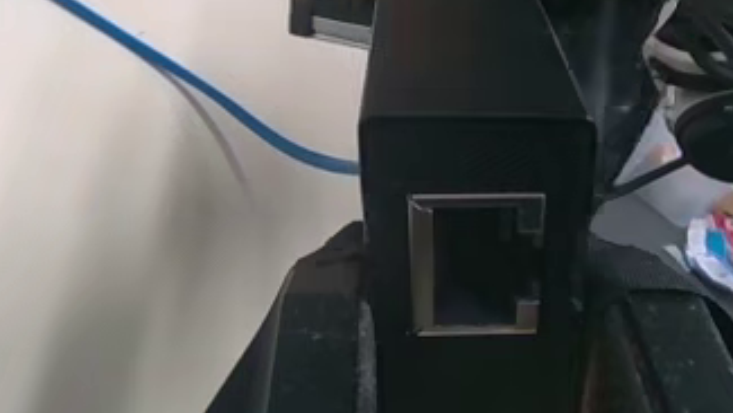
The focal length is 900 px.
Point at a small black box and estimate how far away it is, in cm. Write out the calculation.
Pixel: (474, 132)
Edge pixels: (368, 290), (580, 290)
Apparent size = 580 - 368 = 212 px
Actual size ~ 1.9 cm
Distance from the camera = focal length * actual size / apparent size = 900 * 1.9 / 212 = 8.1 cm
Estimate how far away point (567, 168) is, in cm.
7.8
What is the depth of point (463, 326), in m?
0.08
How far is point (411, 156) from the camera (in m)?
0.08
